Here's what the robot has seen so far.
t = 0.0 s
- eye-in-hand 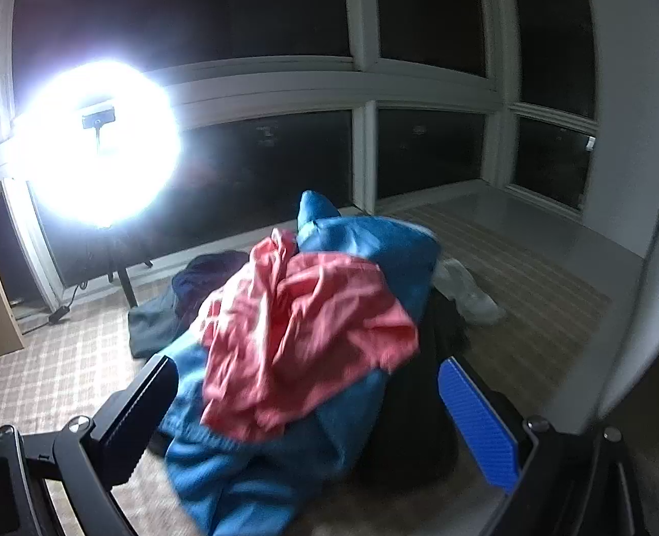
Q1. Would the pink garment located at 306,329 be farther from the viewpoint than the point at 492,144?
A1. no

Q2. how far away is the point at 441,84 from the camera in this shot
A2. 819mm

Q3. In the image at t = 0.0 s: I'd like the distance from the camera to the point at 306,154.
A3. 767mm

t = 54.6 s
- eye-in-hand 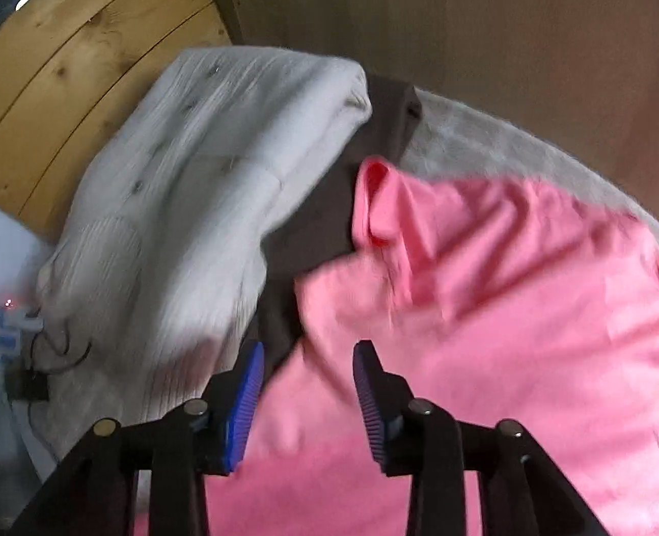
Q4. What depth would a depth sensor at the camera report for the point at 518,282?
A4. 171mm

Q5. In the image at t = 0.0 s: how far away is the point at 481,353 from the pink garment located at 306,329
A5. 310mm

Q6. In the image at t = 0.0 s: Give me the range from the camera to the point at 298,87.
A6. 624mm

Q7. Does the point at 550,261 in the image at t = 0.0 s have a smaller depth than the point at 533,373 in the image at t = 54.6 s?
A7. no

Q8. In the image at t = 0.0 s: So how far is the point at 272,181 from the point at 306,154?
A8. 114mm

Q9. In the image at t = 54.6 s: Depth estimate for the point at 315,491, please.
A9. 155mm

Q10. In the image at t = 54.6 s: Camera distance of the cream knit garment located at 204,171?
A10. 171mm

